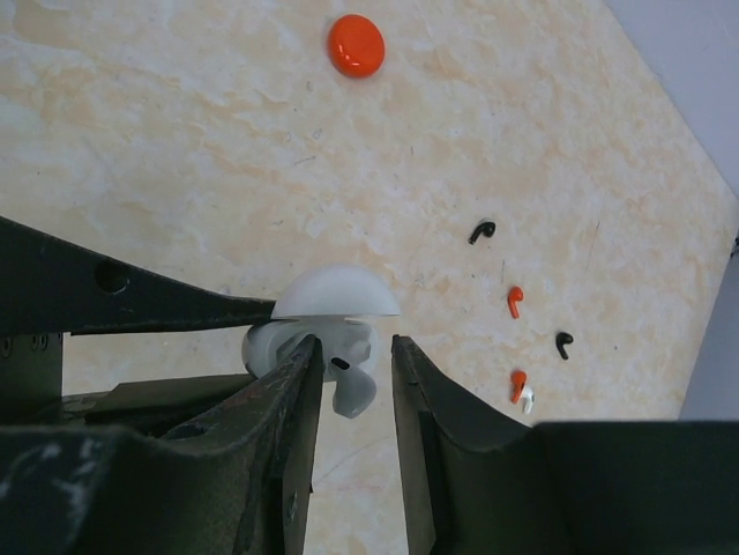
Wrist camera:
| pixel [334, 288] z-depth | 138 mm |
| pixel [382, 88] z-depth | 395 mm |
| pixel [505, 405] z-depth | 457 mm |
